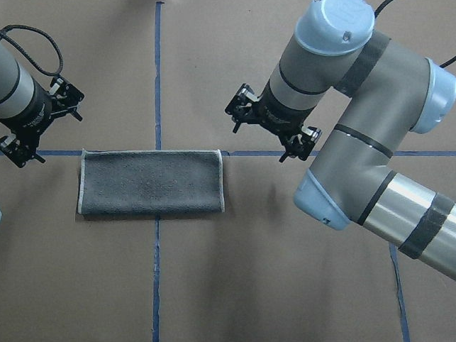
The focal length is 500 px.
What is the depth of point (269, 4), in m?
1.02
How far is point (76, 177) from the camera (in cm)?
88.0
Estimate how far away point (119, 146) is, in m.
0.90
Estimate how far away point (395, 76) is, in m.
0.55
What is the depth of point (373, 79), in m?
0.56
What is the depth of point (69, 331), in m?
0.79
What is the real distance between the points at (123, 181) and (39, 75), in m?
0.28
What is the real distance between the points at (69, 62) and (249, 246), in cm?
49.2
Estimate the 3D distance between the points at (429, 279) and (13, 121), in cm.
69.6
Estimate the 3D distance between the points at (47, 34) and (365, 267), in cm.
73.8
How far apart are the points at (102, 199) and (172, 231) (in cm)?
13.2
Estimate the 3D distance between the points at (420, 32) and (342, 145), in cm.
59.5
